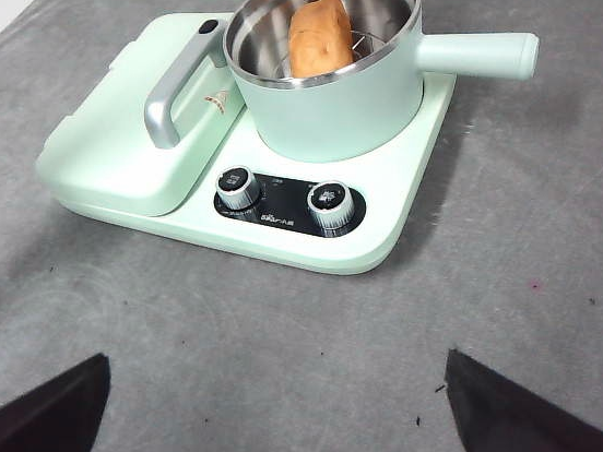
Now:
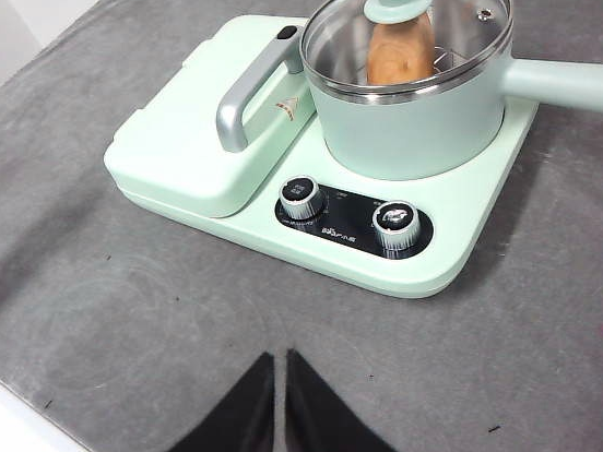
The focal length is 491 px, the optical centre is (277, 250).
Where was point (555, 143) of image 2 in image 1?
[475, 115]
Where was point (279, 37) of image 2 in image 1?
[200, 32]
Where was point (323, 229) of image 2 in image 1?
[262, 216]
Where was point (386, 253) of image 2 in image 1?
[323, 233]
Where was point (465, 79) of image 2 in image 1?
[380, 56]
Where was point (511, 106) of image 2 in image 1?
[430, 82]
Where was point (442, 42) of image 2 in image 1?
[359, 26]
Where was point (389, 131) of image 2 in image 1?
[314, 114]
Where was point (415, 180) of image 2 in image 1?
[345, 160]
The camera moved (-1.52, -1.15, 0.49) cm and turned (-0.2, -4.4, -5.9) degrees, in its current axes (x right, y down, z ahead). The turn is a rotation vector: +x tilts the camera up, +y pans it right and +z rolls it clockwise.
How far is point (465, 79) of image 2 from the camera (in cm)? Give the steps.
In image 1: (380, 56)
Lens distortion: small
Corrected for the turn = (380, 56) rotated by (0.2, 4.4, 5.9) degrees = (440, 64)
Parallax in x = 440 - 465 = -25 px
Pixels from centre = 440 - 277 = 163 px
Depth = (focal length * move right - pixels from centre * move ahead) / parallax = (491 * (-1.52) - 163 * 0.49) / (-25) = (-746.32 - 79.87) / (-25) = -826.19 / (-25) = 33.0 cm
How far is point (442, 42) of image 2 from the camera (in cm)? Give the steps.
In image 1: (359, 26)
Lens distortion: small
Corrected for the turn = (359, 26) rotated by (0.2, 4.4, 5.9) degrees = (422, 32)
Parallax in x = 422 - 442 = -20 px
Pixels from centre = 422 - 277 = 145 px
Depth = (focal length * move right - pixels from centre * move ahead) / parallax = (491 * (-1.52) - 145 * 0.49) / (-20) = (-746.32 - 71.05) / (-20) = -817.37 / (-20) = 40.9 cm
